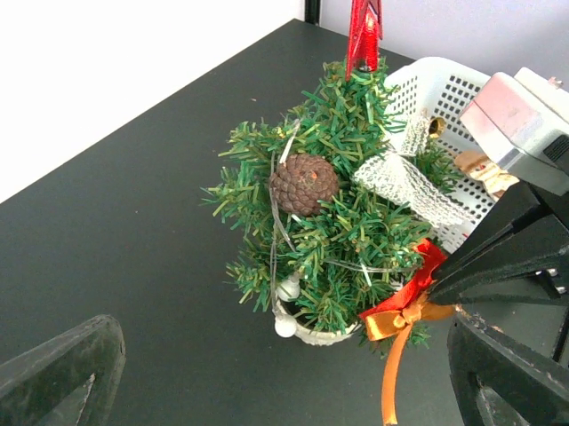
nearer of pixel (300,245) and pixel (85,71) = Pixel (300,245)
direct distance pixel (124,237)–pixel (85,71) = 27.1 cm
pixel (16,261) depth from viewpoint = 46.8 cm
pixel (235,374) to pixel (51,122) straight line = 46.6 cm
